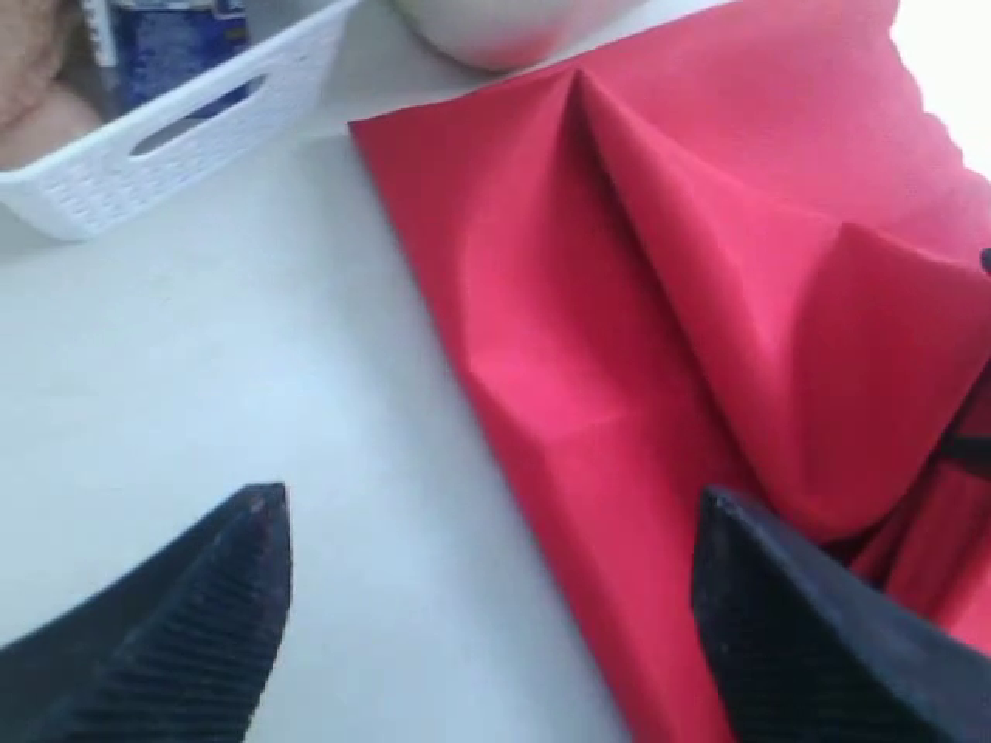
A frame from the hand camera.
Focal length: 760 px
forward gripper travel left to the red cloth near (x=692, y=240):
0.220 meters.
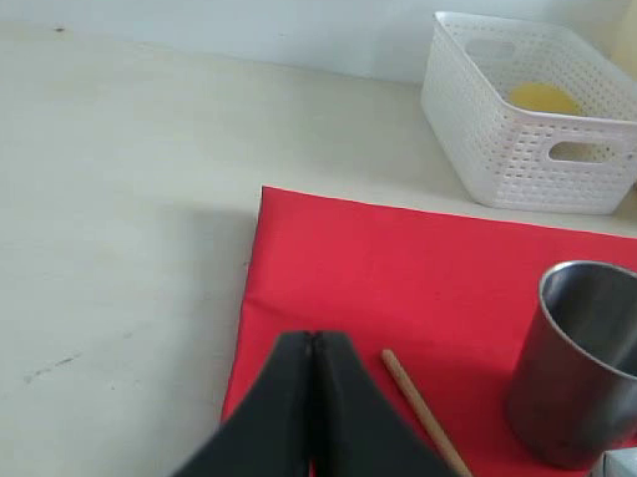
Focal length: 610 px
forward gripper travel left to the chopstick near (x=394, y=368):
0.182 meters.
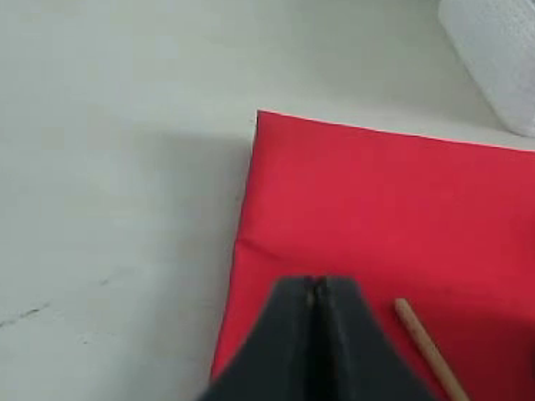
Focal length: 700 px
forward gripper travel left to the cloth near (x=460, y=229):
0.246 meters.
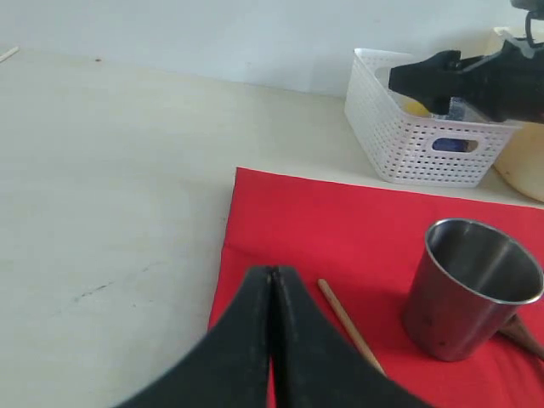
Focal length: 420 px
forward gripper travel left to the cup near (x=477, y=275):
0.174 meters.
